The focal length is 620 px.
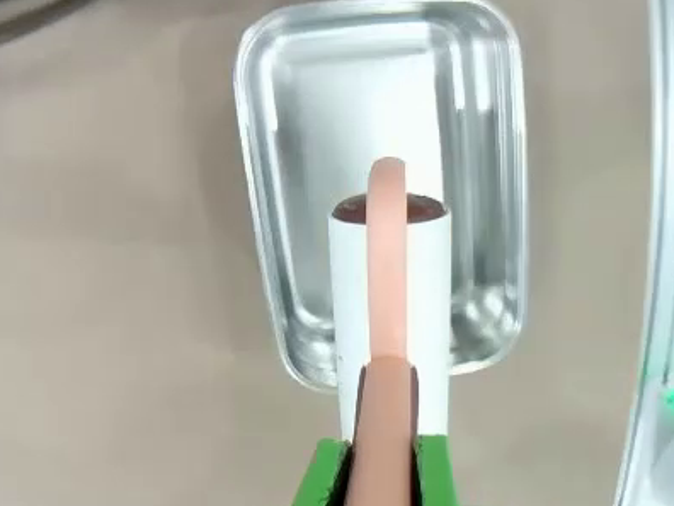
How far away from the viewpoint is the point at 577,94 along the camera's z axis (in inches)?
13.09

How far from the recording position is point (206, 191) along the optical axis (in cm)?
32.1

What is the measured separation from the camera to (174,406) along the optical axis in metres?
0.357

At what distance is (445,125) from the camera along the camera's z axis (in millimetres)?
327

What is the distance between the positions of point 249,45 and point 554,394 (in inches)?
11.78

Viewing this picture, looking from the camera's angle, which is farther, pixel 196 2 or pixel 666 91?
pixel 666 91

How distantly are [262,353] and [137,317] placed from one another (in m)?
0.076

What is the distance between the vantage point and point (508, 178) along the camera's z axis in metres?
0.295

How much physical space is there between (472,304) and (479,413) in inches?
3.59

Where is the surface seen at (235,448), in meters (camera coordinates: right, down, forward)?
(-0.065, 0.122, 0.372)

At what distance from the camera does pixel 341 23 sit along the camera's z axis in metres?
0.283

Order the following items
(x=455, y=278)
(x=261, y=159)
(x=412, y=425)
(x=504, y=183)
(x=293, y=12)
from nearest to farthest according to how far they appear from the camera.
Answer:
1. (x=412, y=425)
2. (x=293, y=12)
3. (x=261, y=159)
4. (x=504, y=183)
5. (x=455, y=278)

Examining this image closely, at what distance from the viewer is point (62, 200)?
0.310 meters

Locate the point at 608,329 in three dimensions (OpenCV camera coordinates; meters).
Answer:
(0.183, 0.049, 0.387)

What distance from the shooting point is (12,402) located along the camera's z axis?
13.38 inches

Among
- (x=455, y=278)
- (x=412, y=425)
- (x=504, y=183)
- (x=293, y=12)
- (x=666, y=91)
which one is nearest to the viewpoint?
(x=412, y=425)

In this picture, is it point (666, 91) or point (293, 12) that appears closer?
point (293, 12)

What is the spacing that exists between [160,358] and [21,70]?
0.589 ft

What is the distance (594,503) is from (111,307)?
1.282 ft

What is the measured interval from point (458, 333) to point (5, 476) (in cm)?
30.9

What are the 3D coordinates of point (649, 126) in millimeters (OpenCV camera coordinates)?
(192, -82, 345)

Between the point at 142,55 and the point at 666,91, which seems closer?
the point at 142,55

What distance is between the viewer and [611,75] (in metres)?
0.332
